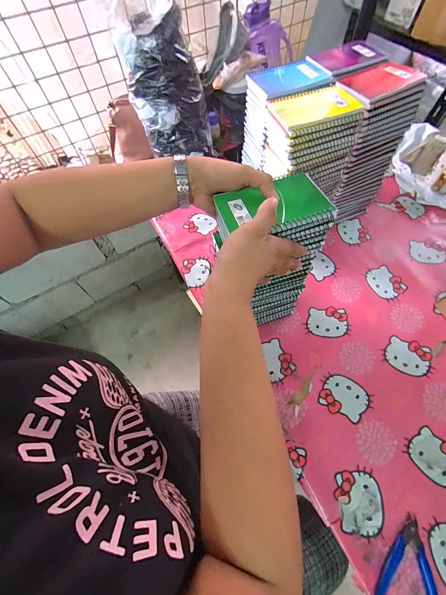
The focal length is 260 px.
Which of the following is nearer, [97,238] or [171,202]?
[171,202]

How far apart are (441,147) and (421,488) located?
77.0 cm

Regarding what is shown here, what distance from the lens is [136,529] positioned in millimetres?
180

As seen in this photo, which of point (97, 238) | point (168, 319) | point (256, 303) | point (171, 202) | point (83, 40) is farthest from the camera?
point (168, 319)

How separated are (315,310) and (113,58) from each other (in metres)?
0.85

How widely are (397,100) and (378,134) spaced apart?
5.4cm

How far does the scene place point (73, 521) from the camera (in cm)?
16.1

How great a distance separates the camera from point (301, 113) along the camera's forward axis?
1.459 feet

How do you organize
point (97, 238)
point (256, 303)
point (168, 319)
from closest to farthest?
point (256, 303) < point (97, 238) < point (168, 319)

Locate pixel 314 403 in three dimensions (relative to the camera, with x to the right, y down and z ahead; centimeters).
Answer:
(16.7, 19.5, 47.8)

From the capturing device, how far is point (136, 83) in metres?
0.59

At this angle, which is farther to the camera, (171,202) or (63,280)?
(63,280)

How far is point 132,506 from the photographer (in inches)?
7.56

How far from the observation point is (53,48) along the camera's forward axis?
2.100 feet

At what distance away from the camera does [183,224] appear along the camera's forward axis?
2.270 feet

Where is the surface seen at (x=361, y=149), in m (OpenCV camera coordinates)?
(0.264, -0.283, 0.500)

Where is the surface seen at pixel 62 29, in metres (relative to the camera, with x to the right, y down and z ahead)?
(-0.385, -0.644, 0.629)

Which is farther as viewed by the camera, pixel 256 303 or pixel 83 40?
pixel 83 40

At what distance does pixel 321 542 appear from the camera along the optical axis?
1.569 ft

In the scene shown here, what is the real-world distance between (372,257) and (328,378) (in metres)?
0.31

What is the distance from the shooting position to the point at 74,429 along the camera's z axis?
0.702ft

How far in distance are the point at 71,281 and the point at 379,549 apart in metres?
1.24

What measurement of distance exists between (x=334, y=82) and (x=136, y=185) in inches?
16.03
